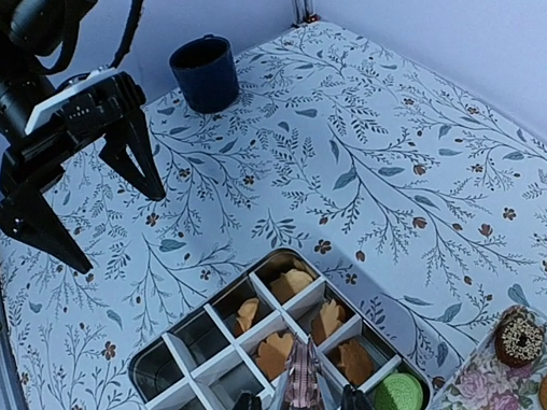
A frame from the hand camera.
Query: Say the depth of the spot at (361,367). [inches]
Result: Somewhere near 10.4 in.
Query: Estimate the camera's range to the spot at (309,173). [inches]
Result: I'd estimate 16.8 in.
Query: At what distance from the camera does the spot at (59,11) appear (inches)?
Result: I'd estimate 8.1 in.
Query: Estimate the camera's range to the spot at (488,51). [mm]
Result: 419 mm, roughly.
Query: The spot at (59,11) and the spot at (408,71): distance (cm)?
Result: Close to 48.1 cm.
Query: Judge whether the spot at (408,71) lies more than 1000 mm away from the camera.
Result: No
